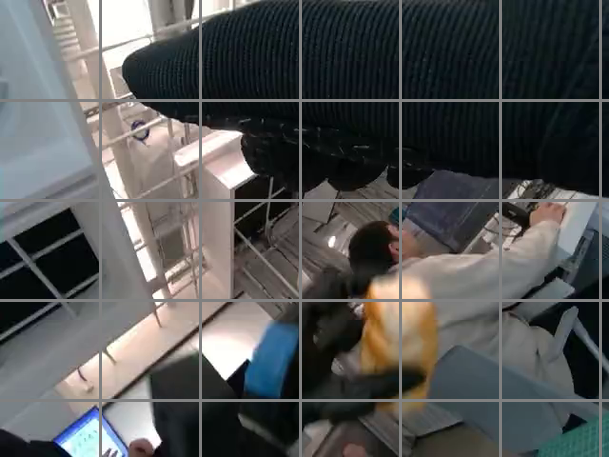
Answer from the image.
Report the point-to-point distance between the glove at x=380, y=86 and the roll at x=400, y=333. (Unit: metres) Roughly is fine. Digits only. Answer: 0.22
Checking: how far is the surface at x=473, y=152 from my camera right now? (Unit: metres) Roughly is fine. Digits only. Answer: 0.07
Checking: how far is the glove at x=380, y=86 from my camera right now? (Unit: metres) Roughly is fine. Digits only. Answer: 0.07
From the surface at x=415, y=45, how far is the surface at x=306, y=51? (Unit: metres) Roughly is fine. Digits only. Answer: 0.02
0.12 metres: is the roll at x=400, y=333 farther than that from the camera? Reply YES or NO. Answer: YES
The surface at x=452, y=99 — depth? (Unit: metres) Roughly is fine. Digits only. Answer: 0.07
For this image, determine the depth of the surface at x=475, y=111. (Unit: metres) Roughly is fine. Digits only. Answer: 0.07
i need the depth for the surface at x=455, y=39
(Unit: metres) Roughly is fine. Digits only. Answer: 0.07
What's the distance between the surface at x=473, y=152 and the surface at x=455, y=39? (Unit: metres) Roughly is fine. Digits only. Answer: 0.02
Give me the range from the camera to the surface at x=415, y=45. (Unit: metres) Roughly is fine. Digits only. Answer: 0.07
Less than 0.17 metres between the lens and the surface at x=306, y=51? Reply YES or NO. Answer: YES
